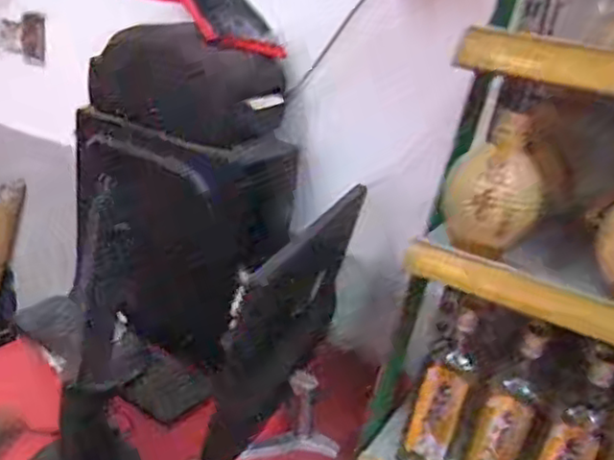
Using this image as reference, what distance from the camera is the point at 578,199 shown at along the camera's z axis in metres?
0.819

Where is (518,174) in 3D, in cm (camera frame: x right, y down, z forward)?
(23.9, -6.3, 79.9)

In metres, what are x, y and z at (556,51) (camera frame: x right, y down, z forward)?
(0.292, -0.210, 0.834)

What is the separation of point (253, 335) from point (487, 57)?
21.67 inches

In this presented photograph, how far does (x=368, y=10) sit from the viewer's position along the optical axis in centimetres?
110.4

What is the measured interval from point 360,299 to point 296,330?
17.1 cm

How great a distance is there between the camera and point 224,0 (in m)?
1.291

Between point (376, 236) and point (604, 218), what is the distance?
46.3 centimetres

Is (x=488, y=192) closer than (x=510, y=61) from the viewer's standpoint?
Yes

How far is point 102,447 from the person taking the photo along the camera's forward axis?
35.54 inches

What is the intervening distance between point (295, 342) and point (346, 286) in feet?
0.639

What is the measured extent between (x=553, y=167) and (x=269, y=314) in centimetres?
49.7

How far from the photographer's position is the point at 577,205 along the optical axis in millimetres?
825

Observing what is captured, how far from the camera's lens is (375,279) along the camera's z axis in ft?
4.032

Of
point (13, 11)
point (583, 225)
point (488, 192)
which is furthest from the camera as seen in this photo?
point (13, 11)

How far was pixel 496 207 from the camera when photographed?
76.5 centimetres

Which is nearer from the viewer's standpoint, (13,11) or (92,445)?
(92,445)

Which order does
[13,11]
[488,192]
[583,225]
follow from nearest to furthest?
[488,192] < [583,225] < [13,11]

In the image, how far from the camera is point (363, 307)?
1237 millimetres

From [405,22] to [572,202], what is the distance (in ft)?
1.359

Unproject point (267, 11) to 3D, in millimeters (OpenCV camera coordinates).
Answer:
(-75, -401, 1244)

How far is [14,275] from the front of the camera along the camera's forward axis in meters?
1.894
